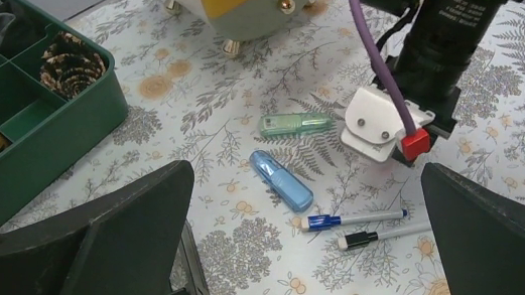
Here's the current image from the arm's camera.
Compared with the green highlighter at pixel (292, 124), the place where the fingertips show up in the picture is lower.
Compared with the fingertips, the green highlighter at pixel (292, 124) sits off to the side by 0.021 m to the left.
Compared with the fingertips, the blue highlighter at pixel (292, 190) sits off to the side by 0.018 m to the left.
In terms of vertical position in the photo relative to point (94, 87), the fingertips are further down.
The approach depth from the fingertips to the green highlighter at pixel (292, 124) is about 0.213 m.
